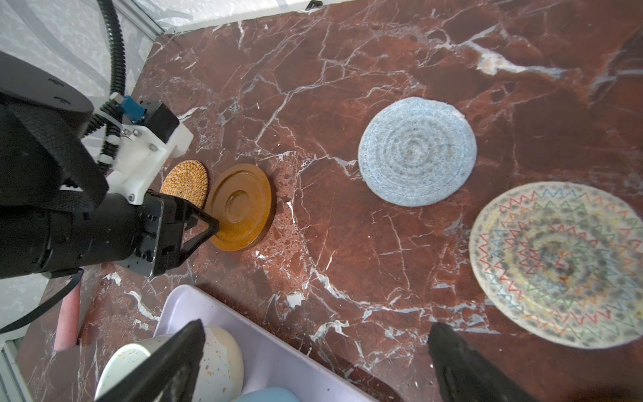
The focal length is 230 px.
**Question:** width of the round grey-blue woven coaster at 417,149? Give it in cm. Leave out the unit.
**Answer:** 10.7

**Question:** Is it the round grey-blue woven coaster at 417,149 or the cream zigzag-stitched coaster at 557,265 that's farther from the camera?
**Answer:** round grey-blue woven coaster

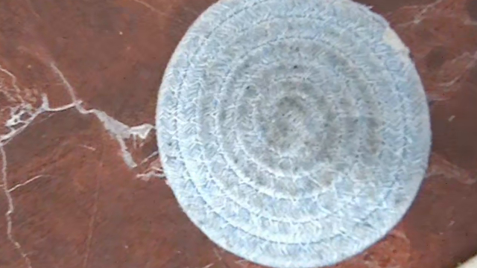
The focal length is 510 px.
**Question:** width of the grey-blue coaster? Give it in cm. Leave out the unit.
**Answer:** 10.8

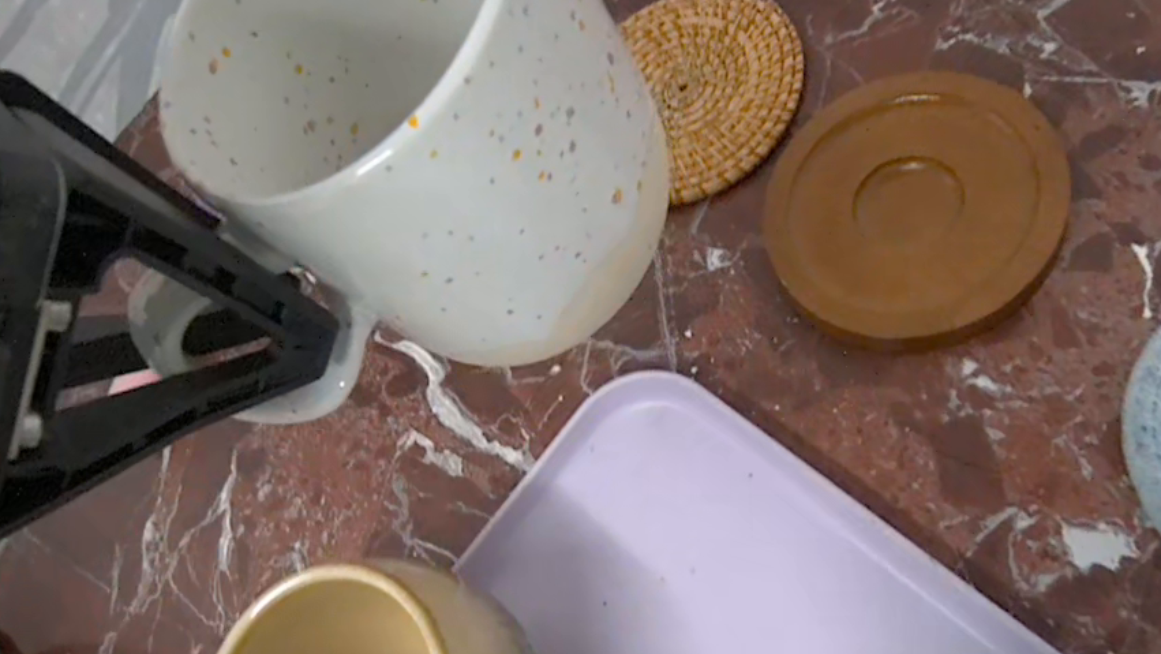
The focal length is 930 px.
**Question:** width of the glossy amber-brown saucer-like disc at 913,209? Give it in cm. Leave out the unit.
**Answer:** 11.0

